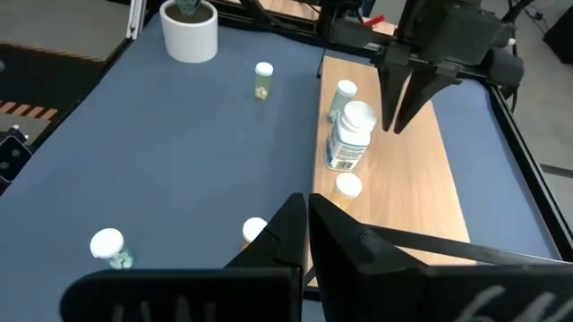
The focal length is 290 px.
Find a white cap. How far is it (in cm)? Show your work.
Location: (106, 244)
Endpoints: (100, 230), (113, 256)
Apparent size = √((113 − 100)² + (256 − 230)²) = 29 px
Physical size ≈ 2.7 cm
Depth = focal length × physical size ÷ apparent size = 290 × 2.7 ÷ 29 = 27.0 cm
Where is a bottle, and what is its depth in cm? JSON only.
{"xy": [353, 126], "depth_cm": 32.1}
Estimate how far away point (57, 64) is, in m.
1.571
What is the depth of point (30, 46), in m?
1.628
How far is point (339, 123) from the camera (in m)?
0.331
